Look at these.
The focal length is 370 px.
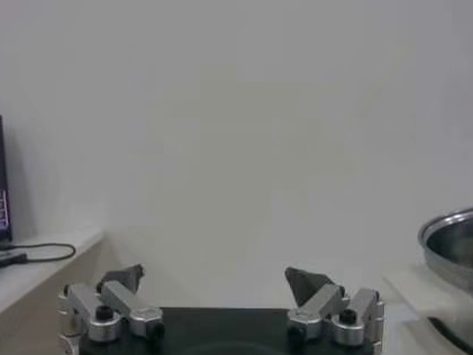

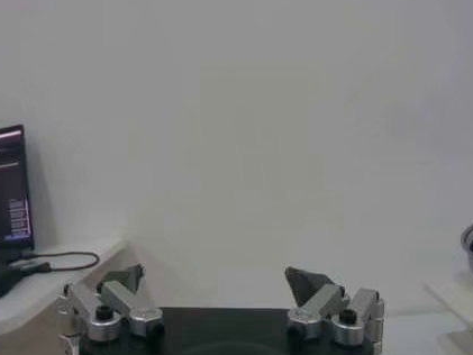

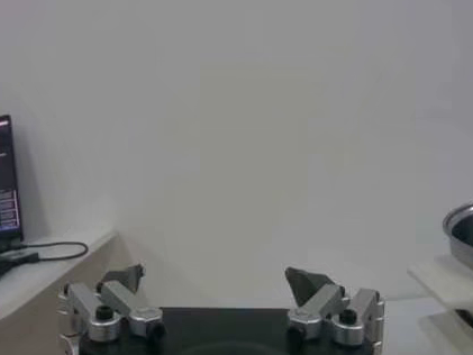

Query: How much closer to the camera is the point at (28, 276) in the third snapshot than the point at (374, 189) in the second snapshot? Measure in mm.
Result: 193 mm.
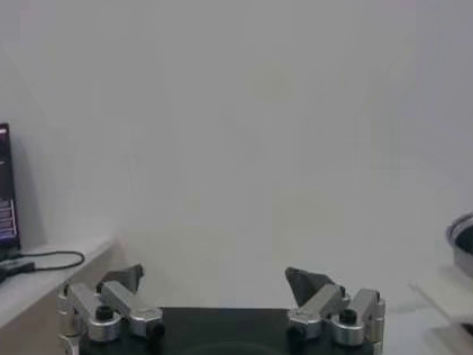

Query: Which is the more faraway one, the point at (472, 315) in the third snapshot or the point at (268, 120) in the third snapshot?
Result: The point at (268, 120) in the third snapshot.
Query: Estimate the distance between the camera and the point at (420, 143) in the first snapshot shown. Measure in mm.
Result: 680 mm.
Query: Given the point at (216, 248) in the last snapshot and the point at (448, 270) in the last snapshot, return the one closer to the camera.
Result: The point at (448, 270) in the last snapshot.
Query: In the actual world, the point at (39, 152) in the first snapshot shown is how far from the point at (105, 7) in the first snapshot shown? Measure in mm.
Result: 320 mm.
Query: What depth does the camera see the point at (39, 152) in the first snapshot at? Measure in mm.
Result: 731 mm.
